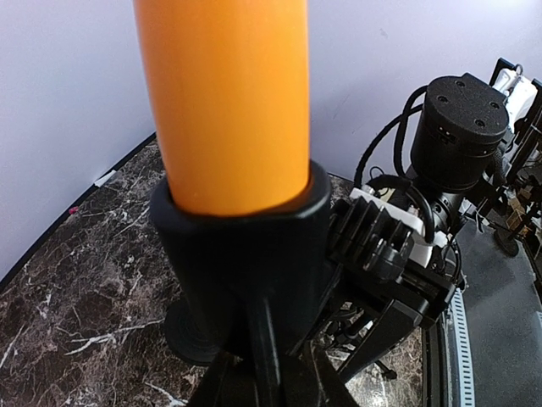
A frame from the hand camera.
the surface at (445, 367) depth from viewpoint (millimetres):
392
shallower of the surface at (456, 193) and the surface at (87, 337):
surface at (456, 193)
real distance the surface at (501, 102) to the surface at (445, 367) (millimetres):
470
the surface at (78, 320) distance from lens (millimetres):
345
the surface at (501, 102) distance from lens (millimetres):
137
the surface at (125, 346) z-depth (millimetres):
340
